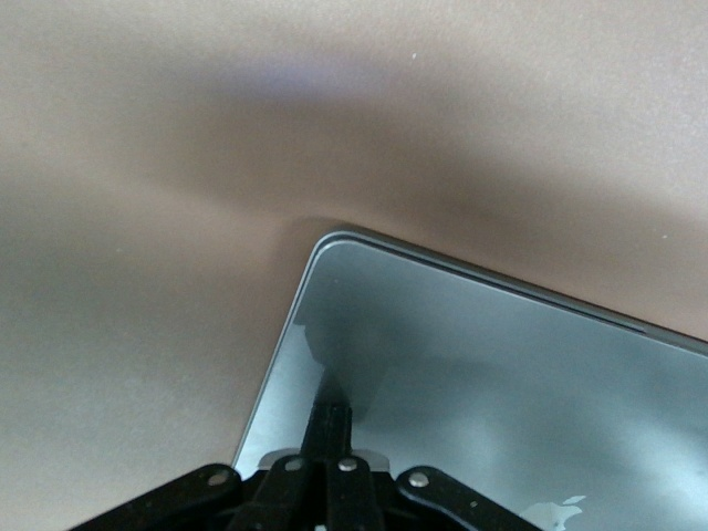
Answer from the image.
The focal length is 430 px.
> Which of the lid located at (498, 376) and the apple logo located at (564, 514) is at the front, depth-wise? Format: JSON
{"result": "lid"}
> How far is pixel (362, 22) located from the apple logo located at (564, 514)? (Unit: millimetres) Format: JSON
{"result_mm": 248}
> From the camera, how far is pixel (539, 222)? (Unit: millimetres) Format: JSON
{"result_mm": 140}
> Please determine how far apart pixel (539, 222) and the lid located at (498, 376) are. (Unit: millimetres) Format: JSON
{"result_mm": 64}
